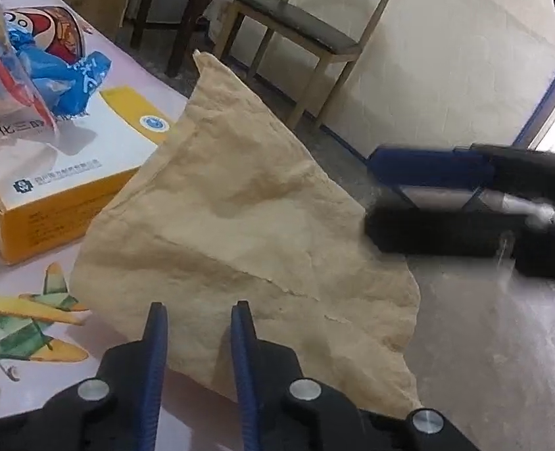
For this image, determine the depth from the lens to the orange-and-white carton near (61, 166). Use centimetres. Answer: 15.2
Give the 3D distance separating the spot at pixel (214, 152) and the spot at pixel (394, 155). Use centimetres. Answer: 7.4
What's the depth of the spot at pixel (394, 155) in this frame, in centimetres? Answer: 15.8
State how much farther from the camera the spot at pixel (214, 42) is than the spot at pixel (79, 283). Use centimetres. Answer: 171.7
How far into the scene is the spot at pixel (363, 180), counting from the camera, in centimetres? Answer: 150.4
